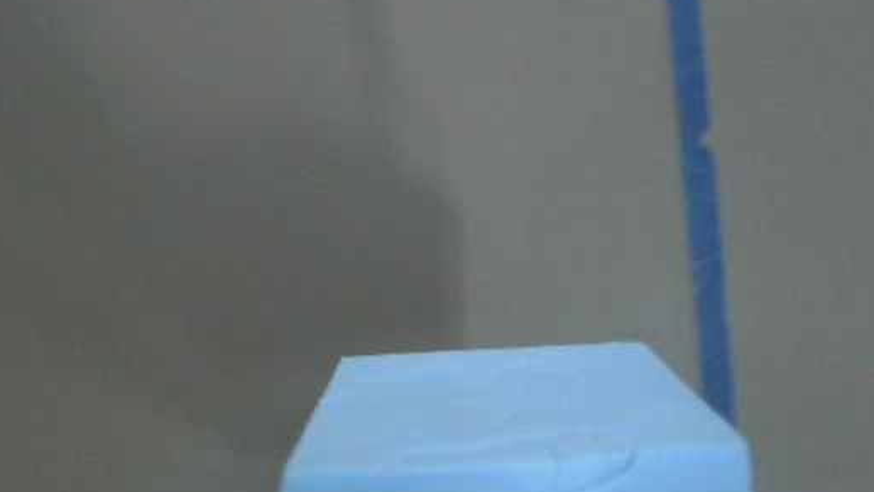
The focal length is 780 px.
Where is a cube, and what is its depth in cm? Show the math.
Pixel: (516, 452)
Edges: (298, 442), (746, 442)
Size in pixels = 746 - 298 = 448 px
Actual size ~ 6.4 cm
Depth = focal length * actual size / size in pixels = 780 * 6.4 / 448 = 11.1 cm
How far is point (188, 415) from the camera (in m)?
0.210
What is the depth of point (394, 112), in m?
0.212
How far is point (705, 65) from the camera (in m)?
0.222
